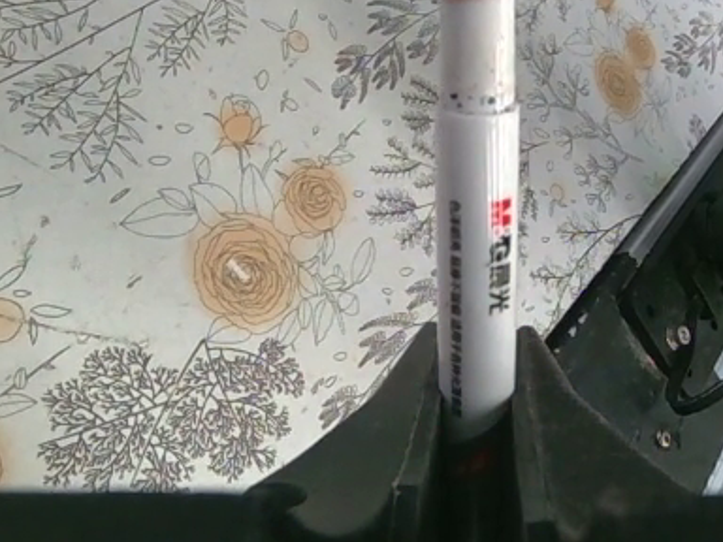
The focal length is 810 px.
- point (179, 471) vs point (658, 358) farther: point (658, 358)
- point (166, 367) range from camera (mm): 271
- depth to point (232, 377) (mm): 282
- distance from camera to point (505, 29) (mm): 85
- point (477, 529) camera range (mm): 104
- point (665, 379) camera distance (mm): 401
